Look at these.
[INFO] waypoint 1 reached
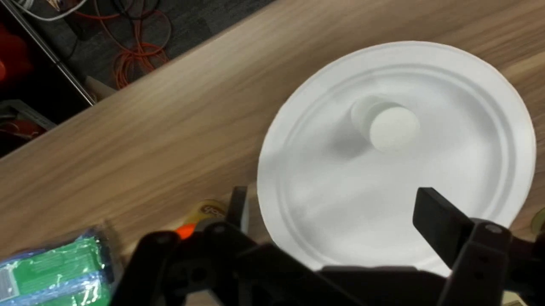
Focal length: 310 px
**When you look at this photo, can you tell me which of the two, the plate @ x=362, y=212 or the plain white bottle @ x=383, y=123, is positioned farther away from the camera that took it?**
The plate is the more distant one.

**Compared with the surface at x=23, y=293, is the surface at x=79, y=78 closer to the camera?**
no

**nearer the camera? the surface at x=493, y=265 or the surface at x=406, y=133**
The surface at x=493, y=265 is closer to the camera.

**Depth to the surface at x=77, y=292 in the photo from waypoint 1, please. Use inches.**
Estimated at 10.7 in.

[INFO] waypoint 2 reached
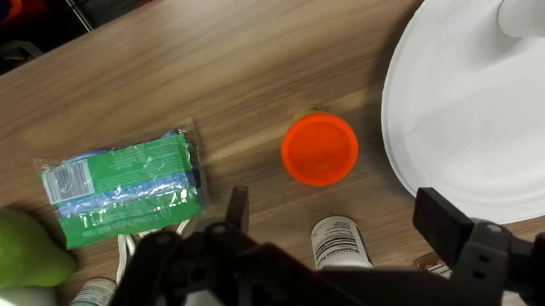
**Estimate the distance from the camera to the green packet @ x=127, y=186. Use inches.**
Somewhere near 9.5 in.

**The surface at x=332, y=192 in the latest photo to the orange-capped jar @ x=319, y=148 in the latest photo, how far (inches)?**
That's roughly 4.0 in.

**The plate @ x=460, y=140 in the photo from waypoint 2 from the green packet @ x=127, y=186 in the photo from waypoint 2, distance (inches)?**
I get 10.7 in.

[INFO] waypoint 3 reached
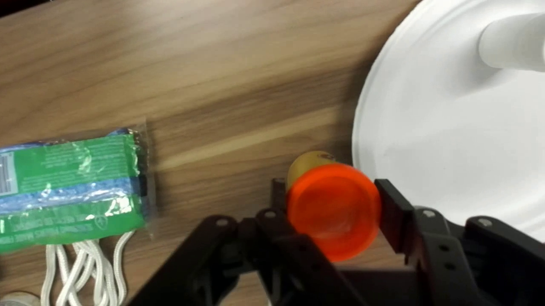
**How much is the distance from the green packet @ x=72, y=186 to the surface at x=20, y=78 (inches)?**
The distance is about 3.4 in.

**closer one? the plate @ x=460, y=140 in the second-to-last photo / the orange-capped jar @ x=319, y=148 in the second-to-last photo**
Should be the orange-capped jar.

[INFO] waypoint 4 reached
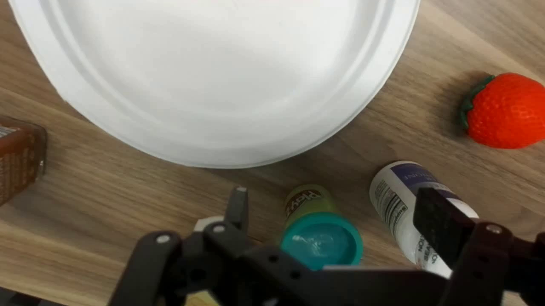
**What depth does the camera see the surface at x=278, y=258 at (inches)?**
Maybe 3.6 in.

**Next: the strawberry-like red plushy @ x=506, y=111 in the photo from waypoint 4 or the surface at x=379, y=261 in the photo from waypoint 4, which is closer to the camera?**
Closer: the strawberry-like red plushy @ x=506, y=111 in the photo from waypoint 4

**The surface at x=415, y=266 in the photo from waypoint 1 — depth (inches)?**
It's roughly 11.4 in from the lens.

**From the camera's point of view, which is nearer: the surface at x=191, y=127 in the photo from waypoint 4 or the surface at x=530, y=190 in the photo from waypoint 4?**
Looks like the surface at x=191, y=127 in the photo from waypoint 4.

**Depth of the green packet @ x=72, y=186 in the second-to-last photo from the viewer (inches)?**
The depth is 8.2 in.

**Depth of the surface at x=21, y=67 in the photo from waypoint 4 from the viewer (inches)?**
Maybe 7.6 in.

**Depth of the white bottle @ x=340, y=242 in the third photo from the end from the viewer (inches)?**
Somewhere near 10.0 in.

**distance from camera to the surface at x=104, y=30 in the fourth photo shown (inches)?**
About 7.2 in.

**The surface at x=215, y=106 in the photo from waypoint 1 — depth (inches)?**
Its depth is about 9.8 in.

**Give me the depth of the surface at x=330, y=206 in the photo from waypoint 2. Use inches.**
Close to 11.3 in.

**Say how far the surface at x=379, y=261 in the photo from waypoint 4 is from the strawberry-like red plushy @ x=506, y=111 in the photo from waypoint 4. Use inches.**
~5.9 in

